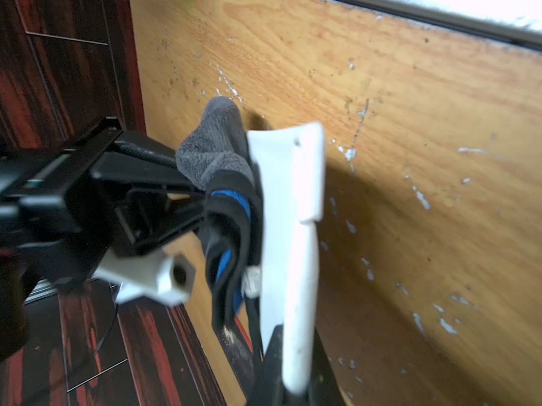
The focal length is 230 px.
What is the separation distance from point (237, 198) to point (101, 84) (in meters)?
0.57

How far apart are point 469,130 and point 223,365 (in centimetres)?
50.2

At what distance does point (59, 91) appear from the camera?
48.8 centimetres

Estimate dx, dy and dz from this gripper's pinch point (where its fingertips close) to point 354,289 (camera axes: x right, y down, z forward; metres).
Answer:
(0.046, 0.001, 0.047)

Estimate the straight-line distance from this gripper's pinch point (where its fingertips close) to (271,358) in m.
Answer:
0.03

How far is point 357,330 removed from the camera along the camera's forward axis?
147 mm

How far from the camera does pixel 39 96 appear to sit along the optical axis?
479mm

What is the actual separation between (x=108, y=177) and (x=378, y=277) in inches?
6.28

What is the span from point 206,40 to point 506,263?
27.3 centimetres

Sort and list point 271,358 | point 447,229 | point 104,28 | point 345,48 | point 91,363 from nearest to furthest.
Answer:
point 271,358
point 447,229
point 345,48
point 104,28
point 91,363

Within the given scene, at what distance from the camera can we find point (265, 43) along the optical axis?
0.16 meters

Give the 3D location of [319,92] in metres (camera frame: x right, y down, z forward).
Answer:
(0.029, -0.061, 0.133)

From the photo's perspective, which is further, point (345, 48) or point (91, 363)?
point (91, 363)

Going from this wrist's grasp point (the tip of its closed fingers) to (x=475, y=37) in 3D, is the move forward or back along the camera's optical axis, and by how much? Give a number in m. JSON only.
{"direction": "back", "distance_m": 0.019}

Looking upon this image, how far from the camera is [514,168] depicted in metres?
0.07

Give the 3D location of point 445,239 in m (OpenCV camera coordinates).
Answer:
(0.078, 0.015, 0.095)

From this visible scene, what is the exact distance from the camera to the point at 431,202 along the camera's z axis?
0.10 m

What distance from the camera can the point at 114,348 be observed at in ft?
2.03

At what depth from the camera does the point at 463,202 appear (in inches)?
3.44

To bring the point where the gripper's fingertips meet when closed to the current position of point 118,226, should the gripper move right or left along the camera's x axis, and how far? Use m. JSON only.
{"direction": "left", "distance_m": 0.098}

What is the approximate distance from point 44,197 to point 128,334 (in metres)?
0.69

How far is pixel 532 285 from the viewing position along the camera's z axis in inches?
2.96

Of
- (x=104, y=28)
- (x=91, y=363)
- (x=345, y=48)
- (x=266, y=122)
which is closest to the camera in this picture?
(x=345, y=48)

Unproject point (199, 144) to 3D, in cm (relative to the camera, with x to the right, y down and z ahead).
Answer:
(-4.0, -3.1, 13.4)

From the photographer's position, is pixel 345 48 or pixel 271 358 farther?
pixel 345 48

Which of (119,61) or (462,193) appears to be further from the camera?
(119,61)

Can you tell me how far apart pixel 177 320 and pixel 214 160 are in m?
0.70
